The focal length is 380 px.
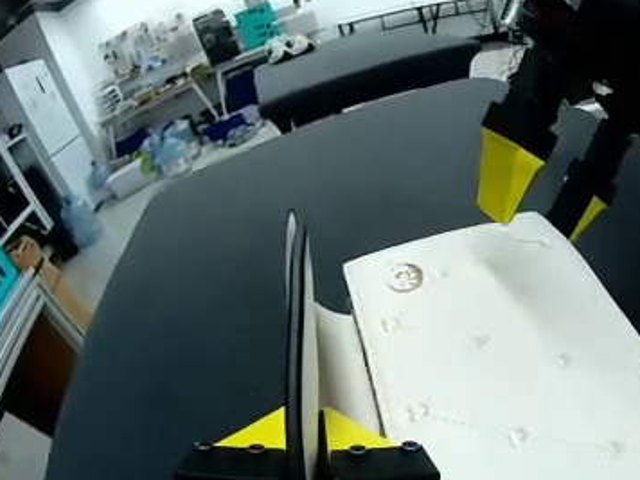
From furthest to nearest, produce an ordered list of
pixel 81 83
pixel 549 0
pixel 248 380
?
pixel 81 83 → pixel 248 380 → pixel 549 0

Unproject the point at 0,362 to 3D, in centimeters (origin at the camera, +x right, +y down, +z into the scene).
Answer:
(-62.0, 21.9, 51.6)

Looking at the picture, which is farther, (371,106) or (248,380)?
(371,106)

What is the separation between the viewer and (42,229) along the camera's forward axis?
2811mm

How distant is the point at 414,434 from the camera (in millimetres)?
135

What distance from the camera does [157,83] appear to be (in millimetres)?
4135

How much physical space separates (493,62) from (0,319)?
4.16 metres

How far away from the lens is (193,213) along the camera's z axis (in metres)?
0.54

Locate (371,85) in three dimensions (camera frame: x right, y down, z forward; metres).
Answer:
(0.147, -0.442, 1.016)

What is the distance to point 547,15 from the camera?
12.9cm

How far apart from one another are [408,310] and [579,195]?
127 millimetres

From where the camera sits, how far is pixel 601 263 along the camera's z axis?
234 millimetres

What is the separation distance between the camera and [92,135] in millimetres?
3766

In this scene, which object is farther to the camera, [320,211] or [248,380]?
[320,211]

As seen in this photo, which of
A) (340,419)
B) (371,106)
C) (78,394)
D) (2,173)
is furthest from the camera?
(2,173)

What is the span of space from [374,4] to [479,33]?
1400 mm

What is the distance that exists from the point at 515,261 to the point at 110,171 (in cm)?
431.7

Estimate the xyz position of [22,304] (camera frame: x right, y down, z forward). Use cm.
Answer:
(-65.8, 12.6, 64.5)

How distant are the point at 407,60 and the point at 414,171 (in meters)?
0.73

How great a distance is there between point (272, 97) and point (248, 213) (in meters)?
0.68

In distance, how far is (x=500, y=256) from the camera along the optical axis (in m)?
0.21

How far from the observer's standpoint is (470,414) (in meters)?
0.13

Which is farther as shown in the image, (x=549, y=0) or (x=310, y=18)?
(x=310, y=18)
